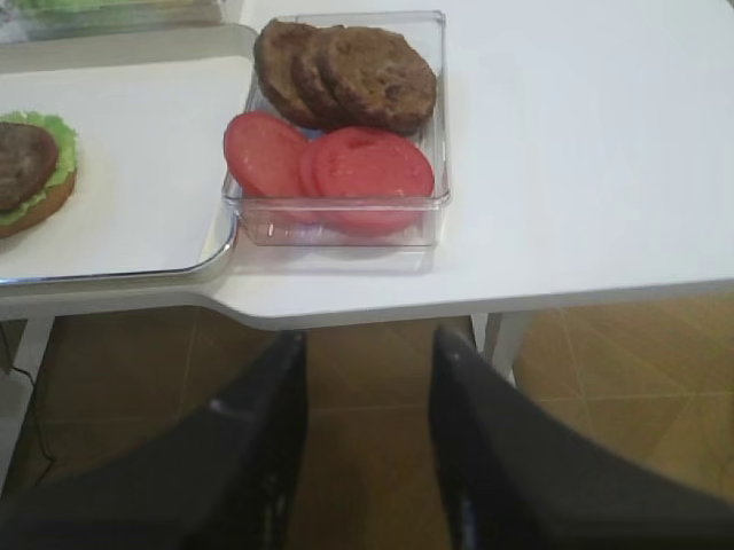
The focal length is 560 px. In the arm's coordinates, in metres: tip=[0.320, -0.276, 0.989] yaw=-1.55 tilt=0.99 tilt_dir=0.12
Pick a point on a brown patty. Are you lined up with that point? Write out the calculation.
Brown patty: pixel (379, 77)
Going straight down, the gripper lands at: (419, 518)
Error right in the image ≈ -0.011 m
Error up in the image ≈ 0.276 m
Image right, in the arm's axes = (cos(yaw), sin(yaw)) = (cos(-1.55), sin(-1.55)) = (0.021, -1.000)
Image up, in the arm's axes = (-sin(yaw), cos(yaw)) = (1.000, 0.021)
Move = error right · image right + error up · image up = -0.011 · (0.021, -1.000) + 0.276 · (1.000, 0.021) = (0.276, 0.017) m
Target = tip + move = (0.320, -0.276) + (0.276, 0.017) = (0.596, -0.259) m
Length of the move = √(0.276² + 0.017²) = 0.277 m
Lined up (within 0.02 m)? 0.277 ≥ 0.02, so no
